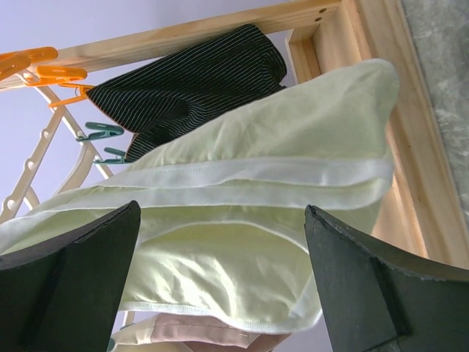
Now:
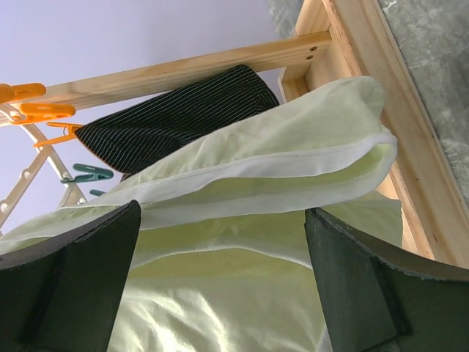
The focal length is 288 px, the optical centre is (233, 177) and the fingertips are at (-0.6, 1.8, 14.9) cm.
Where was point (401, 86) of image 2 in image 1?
[404, 57]
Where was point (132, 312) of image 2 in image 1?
[160, 263]
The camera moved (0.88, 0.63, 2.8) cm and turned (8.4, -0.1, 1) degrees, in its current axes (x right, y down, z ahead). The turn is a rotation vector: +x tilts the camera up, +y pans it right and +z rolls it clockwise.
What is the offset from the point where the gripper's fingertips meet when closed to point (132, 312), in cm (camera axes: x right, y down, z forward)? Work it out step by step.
In image 1: (160, 263)
Lens distortion: small
Corrected for the turn = (160, 263) rotated by (-8.4, 0.1, -1) degrees = (158, 313)
Shift in x = 158 - 132 = 26 px
Pixels from centre = 158 - 233 = -75 px
Depth = (focal length * move right - pixels from centre * move ahead) / shift = (288 * 0.88 - (-75) * 2.8) / 26 = (253.44 - (-210)) / 26 = 463.44 / 26 = 17.8 cm
Right of the camera = (x - centre x) * depth / focal length = (132 - 233) * 17.8 / 288 = -6.2 cm
Down from the camera = (y - centre y) * depth / focal length = (312 - 177) * 17.8 / 288 = 8.3 cm
Offset = (right, down, depth) - fingertips = (-6.2, 8.3, 17.8) - (-0.6, 1.8, 14.9) = (-5.6, 6.5, 2.9) cm
Would the fingertips close on that exact spot? no
